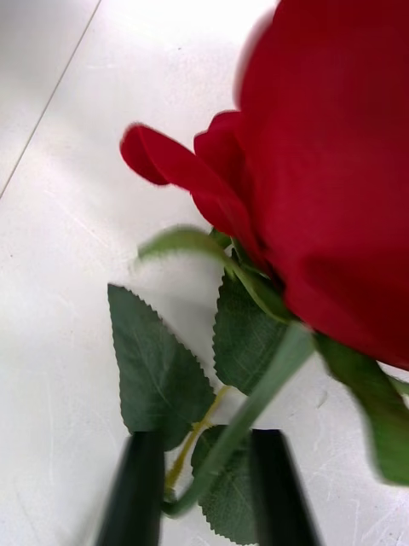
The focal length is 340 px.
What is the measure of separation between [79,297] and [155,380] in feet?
0.126

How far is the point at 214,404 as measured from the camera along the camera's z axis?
10.5cm

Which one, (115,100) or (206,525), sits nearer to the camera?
(115,100)

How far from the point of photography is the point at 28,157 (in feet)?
0.347

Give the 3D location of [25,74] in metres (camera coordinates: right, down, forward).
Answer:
(-0.053, -0.061, 0.101)

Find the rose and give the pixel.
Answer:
(342,188)

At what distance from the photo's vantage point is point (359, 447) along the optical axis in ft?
0.364

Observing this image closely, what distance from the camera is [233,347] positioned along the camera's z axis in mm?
99

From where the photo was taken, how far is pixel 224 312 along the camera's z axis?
3.97 inches

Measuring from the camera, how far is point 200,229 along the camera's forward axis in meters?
0.099

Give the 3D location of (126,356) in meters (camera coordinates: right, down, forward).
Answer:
(-0.023, 0.025, 0.104)

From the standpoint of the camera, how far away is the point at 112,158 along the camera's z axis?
0.337 feet

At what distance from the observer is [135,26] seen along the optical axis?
0.312 feet

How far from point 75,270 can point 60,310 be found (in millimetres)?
15

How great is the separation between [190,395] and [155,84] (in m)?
0.093

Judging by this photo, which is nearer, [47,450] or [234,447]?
[234,447]
